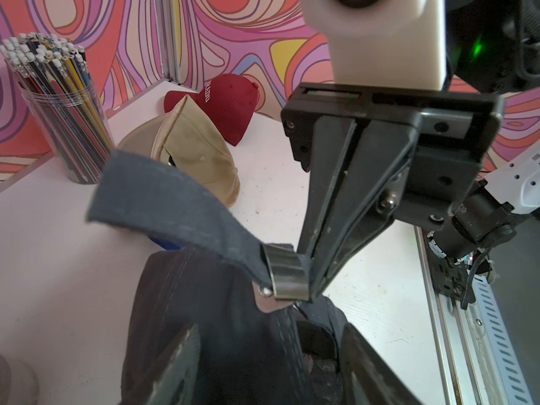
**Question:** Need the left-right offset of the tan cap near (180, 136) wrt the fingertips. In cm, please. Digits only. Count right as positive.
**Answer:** -14.7

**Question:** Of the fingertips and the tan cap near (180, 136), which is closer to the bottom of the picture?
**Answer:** the fingertips

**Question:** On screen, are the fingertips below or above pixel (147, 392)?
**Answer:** above

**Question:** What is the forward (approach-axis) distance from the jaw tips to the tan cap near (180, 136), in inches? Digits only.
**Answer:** 13.5

